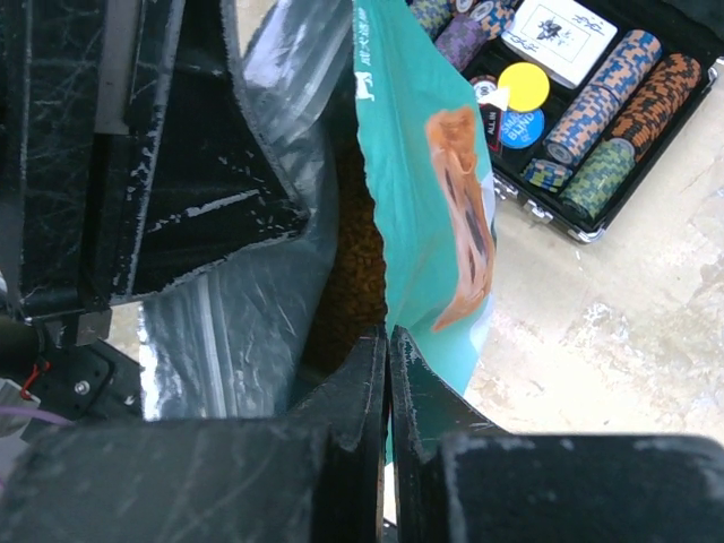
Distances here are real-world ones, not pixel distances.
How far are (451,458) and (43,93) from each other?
0.281 ft

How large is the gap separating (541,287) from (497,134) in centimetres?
15.9

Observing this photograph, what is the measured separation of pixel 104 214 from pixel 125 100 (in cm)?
2.6

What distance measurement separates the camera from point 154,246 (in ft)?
0.462

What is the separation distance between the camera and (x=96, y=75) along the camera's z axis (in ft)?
0.279

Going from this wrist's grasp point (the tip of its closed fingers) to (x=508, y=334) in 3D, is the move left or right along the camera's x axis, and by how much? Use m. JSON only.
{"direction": "right", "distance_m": 0.139}

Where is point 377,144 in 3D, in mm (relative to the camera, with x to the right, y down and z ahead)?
(4, -33, 129)

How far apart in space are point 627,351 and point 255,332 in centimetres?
42.4

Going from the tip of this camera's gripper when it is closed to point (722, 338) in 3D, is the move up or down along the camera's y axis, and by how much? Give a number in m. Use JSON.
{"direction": "down", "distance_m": 0.038}

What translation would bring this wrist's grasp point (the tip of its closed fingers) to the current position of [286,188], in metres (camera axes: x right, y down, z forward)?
(-0.032, -0.056, 0.017)

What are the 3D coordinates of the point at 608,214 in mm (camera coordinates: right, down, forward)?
(230, -53, 445)

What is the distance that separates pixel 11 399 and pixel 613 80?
68.2 centimetres

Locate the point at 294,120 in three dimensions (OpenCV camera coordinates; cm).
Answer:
(-2.2, -5.0, 16.6)

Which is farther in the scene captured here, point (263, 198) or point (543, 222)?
point (543, 222)

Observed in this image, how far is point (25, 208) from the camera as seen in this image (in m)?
0.092

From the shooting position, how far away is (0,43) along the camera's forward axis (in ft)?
0.280

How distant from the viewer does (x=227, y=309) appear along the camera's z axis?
16.7 cm

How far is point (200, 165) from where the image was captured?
0.137 meters

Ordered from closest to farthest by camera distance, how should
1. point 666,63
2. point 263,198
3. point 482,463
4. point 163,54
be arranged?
point 482,463, point 163,54, point 263,198, point 666,63

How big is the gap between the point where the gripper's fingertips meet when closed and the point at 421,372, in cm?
4.3

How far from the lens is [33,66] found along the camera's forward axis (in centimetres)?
7.9

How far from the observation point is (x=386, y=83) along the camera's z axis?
5.34 inches

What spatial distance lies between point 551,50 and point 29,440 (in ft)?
2.179

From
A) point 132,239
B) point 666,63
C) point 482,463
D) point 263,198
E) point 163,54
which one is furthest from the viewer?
point 666,63

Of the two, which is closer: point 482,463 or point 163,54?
point 482,463

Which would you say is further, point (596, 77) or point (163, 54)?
point (596, 77)

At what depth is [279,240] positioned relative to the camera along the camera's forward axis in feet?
0.583
